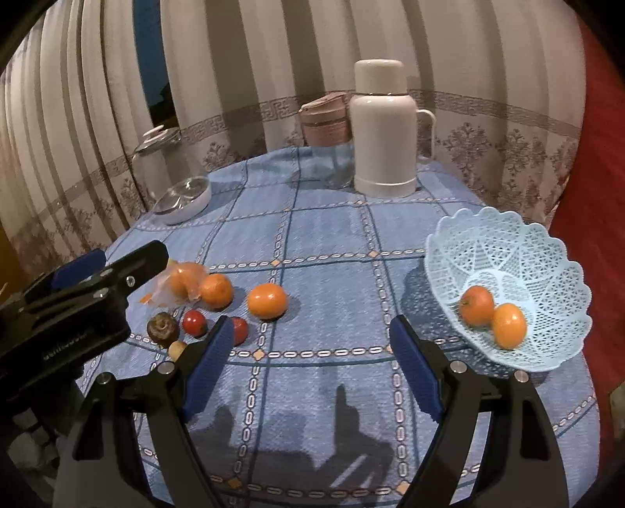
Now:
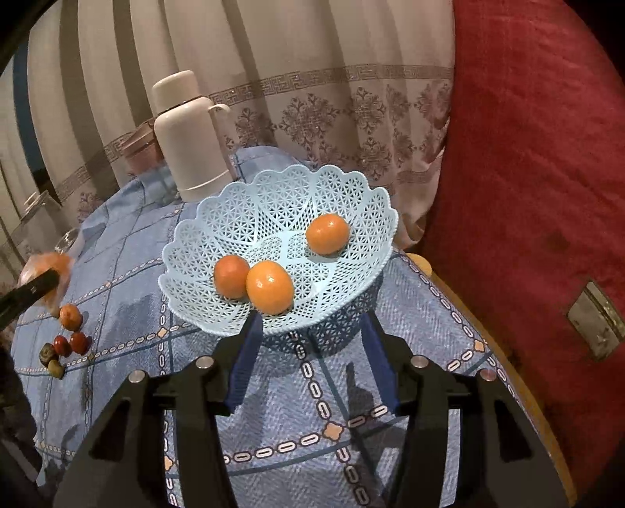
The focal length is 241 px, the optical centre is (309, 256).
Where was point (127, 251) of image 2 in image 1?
[299, 230]
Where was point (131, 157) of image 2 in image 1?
[312, 127]
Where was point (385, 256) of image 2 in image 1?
[585, 322]
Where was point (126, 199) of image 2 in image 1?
[275, 165]
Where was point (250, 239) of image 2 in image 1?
[469, 268]
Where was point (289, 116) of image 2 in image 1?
[457, 137]
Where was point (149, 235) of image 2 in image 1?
[330, 219]
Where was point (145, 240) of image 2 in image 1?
[328, 225]
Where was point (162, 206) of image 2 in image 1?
[329, 188]
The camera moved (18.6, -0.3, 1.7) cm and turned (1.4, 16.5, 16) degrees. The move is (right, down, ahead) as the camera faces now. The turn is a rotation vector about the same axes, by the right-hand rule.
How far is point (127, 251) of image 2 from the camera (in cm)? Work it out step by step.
In image 1: (299, 230)
Lens distortion: too large to triangulate
Estimated depth ~ 32.1 cm
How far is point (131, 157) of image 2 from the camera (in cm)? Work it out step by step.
In image 1: (312, 127)
Lens distortion: too large to triangulate
Estimated depth ~ 33.8 cm
